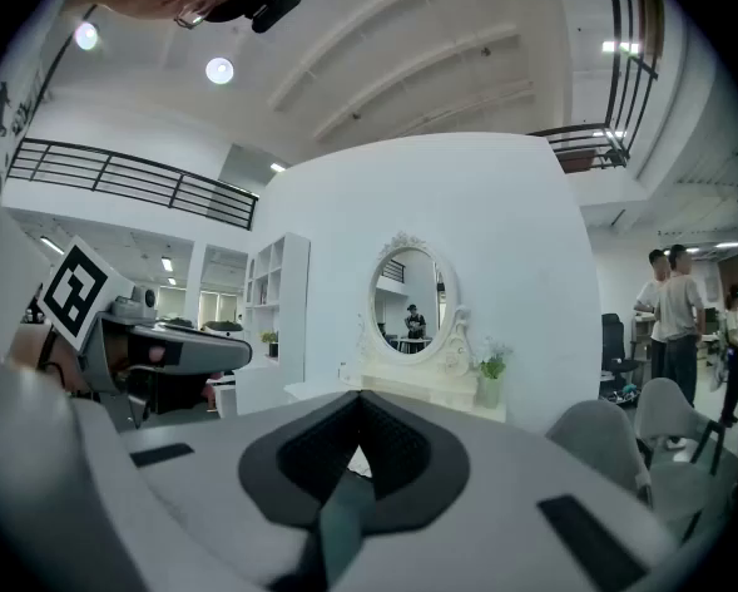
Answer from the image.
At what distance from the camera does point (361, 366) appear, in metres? 1.085 m
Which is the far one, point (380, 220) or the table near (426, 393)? point (380, 220)
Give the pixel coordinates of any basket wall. not in view
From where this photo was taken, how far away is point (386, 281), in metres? 1.143 m
